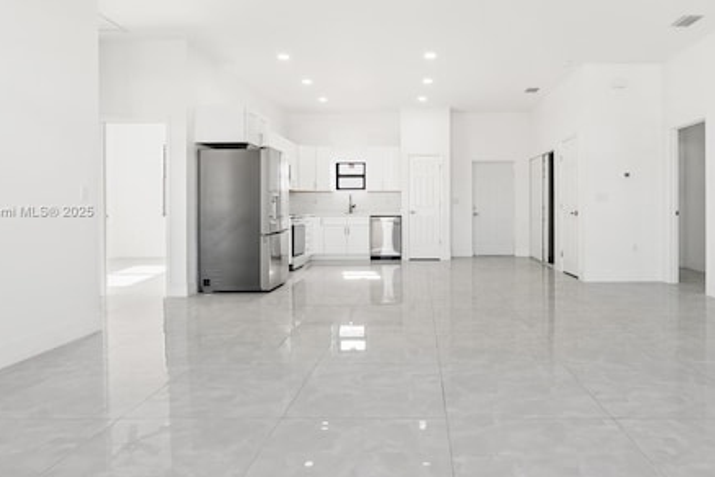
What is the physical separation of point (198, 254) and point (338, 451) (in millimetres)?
4552

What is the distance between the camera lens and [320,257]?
946cm

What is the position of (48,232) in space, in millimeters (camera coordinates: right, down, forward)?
(-2205, -55, 3792)

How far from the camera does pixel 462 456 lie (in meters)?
1.94

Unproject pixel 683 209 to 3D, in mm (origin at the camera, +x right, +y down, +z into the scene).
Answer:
(5243, -460, 7378)

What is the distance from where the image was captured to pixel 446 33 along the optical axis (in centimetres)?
527

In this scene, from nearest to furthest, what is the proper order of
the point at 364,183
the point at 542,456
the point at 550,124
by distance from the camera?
the point at 542,456 → the point at 550,124 → the point at 364,183

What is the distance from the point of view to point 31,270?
367 cm

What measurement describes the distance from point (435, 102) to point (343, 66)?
2.59 m

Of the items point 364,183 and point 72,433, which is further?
point 364,183

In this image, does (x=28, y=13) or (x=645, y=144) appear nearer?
(x=28, y=13)

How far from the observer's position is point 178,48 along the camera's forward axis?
5.76 metres

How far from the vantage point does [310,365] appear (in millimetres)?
3192

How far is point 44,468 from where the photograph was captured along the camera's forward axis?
2.05 metres

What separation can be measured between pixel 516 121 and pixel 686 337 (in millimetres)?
6785

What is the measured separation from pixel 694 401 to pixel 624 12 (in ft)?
12.7

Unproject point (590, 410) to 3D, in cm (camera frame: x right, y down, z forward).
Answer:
(113, 83, 232)

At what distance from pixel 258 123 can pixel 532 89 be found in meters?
4.40

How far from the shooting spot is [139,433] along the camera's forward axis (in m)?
2.30

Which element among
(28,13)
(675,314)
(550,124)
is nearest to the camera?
(28,13)

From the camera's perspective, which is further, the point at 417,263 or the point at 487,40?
the point at 417,263

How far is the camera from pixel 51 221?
3.83 meters

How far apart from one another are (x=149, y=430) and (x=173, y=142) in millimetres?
4218
